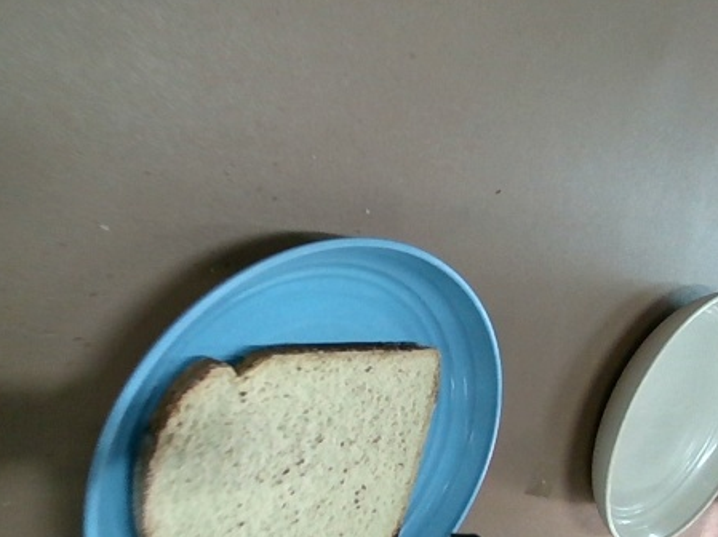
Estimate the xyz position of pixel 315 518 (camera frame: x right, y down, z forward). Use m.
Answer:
(-0.019, 0.111, 0.266)

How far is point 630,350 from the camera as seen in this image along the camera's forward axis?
425 millimetres

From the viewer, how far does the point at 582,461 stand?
0.425 m

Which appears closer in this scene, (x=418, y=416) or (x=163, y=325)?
(x=163, y=325)

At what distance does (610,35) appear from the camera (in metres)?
0.333

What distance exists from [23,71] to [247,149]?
7.8cm

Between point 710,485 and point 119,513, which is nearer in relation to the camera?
point 119,513

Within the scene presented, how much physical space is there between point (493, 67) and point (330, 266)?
4.81 inches

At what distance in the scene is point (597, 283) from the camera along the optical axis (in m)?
0.381

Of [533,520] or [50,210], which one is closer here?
[50,210]

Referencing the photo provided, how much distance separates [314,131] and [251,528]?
0.163 metres

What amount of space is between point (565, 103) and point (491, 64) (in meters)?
0.056

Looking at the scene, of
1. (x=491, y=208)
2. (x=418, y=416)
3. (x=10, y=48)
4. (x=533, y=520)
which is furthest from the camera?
(x=533, y=520)

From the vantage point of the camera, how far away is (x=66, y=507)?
0.714 ft

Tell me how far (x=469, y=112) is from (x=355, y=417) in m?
0.146

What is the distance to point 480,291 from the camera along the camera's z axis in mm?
323

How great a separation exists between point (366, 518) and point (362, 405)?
0.198ft

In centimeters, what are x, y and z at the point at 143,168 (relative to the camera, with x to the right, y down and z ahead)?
(-7.4, -3.4, 20.9)

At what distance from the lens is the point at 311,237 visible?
0.254m

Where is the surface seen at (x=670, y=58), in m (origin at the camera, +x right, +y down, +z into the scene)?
(0.172, -0.116, 0.367)

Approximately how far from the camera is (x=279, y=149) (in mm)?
237

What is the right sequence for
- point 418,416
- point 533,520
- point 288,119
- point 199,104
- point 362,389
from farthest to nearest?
point 533,520, point 418,416, point 362,389, point 288,119, point 199,104

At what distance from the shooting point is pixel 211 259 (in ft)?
0.758
